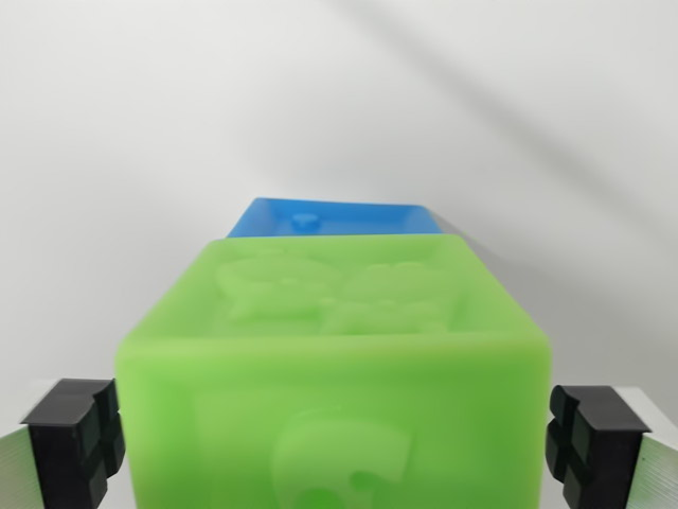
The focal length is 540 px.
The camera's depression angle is 74°.
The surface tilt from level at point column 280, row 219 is 84°.
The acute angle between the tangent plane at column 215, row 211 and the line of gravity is 90°.
